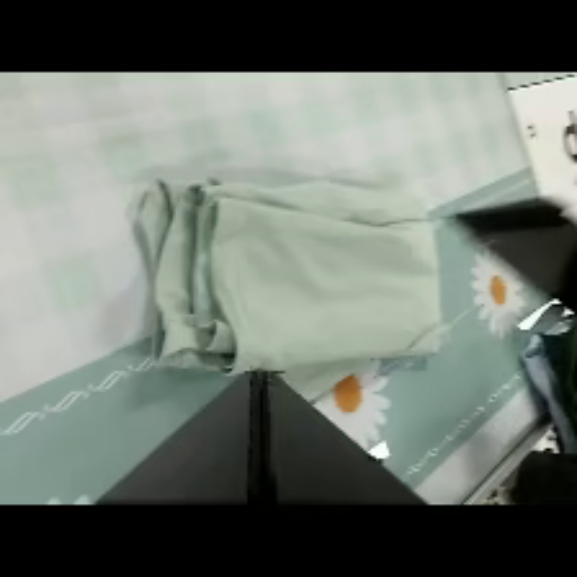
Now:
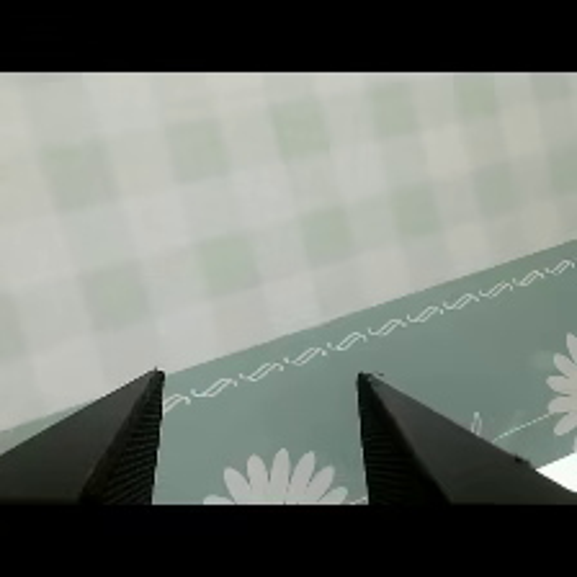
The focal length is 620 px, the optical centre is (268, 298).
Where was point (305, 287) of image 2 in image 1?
[58, 334]
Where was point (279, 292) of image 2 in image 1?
[30, 342]
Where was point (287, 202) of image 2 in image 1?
[30, 250]
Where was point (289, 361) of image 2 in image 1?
[48, 412]
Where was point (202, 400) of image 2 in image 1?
out of view
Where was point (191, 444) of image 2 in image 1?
out of view
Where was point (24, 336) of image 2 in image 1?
out of view
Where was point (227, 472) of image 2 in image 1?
out of view
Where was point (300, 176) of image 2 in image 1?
[42, 224]
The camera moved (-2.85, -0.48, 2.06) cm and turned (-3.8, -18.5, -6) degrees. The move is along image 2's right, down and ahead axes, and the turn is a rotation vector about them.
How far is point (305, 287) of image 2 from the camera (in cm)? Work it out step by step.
Same point in image 1: (58, 334)
Lens distortion: small
Without the rotation = (58, 334) rotated by (3.8, 18.5, 6) degrees = (265, 281)
Disparity in x = 265 − 305 = -40 px
Pixels from centre = 265 − 268 = -3 px
Depth = (focal length × move right − pixels from centre × move ahead) / disparity = (620 × (-2.85) − (-3) × 2.06) / (-40) = (-1767 − (-6.18)) / (-40) = -1760.82 / (-40) = 44.0 cm
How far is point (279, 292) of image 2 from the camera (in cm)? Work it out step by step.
Same point in image 1: (30, 342)
Lens distortion: small
Without the rotation = (30, 342) rotated by (3.8, 18.5, 6) degrees = (240, 286)
Disparity in x = 240 − 279 = -39 px
Pixels from centre = 240 − 268 = -28 px
Depth = (focal length × move right − pixels from centre × move ahead) / disparity = (620 × (-2.85) − (-28) × 2.06) / (-39) = (-1767 − (-57.68)) / (-39) = -1709.32 / (-39) = 43.8 cm
